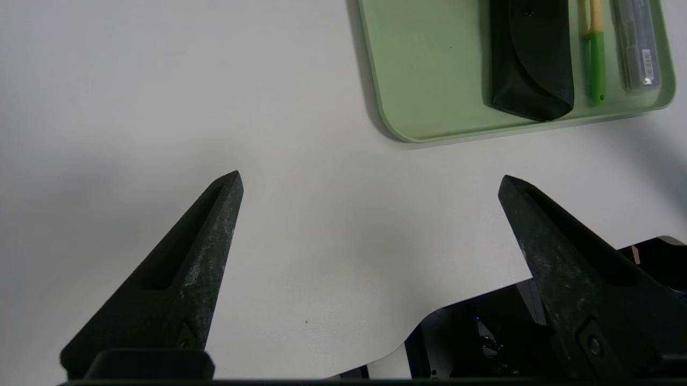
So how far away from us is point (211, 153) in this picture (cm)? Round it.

25 cm

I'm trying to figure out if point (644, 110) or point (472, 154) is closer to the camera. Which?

Point (472, 154)

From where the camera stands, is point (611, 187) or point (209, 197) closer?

Point (209, 197)

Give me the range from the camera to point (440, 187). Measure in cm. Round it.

31 cm

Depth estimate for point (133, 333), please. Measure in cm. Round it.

7 cm

